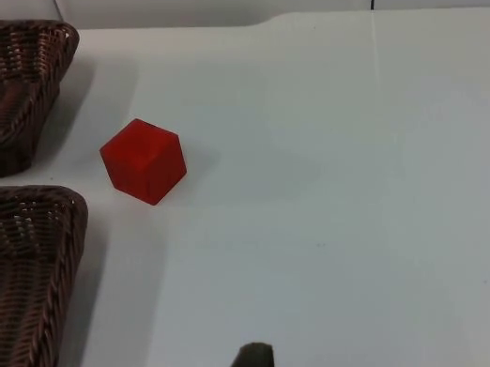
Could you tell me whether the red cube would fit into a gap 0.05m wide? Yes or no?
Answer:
No
